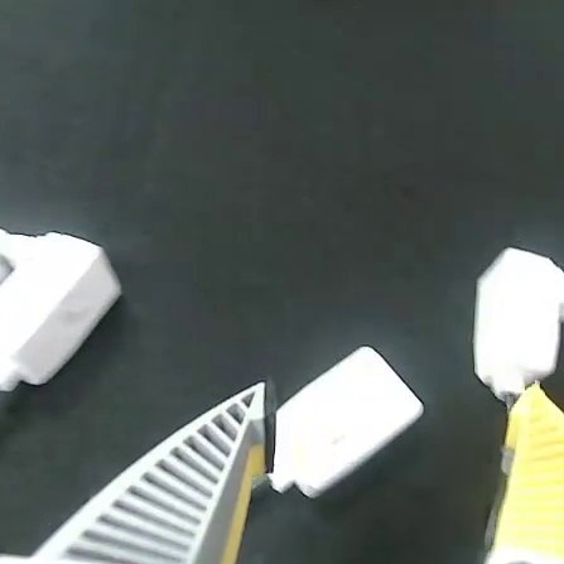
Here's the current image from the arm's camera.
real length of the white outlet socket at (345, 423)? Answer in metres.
Around 0.057 m long.
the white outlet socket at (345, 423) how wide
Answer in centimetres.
I'd say 3.2 cm.
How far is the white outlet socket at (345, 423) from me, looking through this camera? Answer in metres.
0.196 m from the camera.
